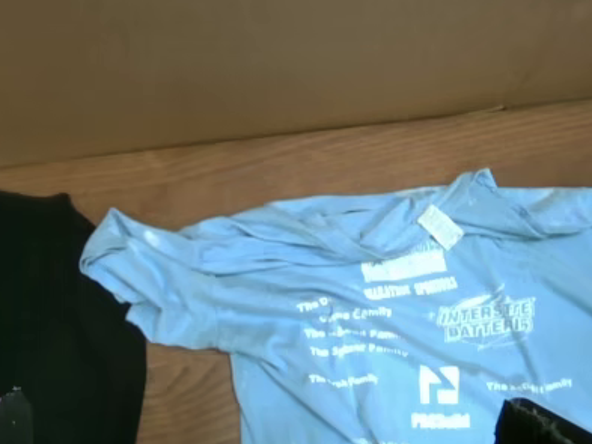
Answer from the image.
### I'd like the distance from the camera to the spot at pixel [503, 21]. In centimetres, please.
48.5

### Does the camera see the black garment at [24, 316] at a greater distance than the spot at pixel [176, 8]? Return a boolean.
True

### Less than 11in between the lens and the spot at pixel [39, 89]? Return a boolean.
False

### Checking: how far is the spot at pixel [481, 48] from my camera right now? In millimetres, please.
517

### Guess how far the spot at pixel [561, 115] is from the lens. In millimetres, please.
619

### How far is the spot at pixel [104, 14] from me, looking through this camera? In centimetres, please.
39.2

